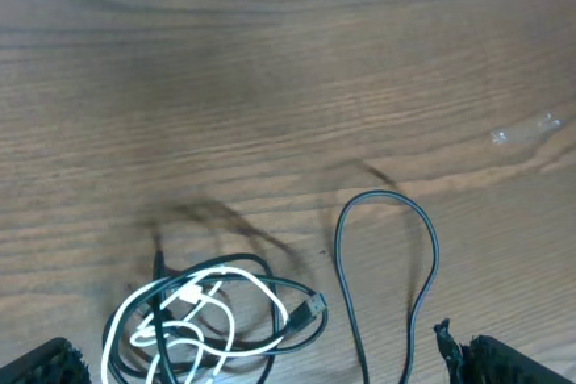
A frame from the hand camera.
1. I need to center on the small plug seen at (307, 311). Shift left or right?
Right.
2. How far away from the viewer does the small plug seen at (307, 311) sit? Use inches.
12 in.
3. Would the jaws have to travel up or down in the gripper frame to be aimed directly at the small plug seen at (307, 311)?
Down.
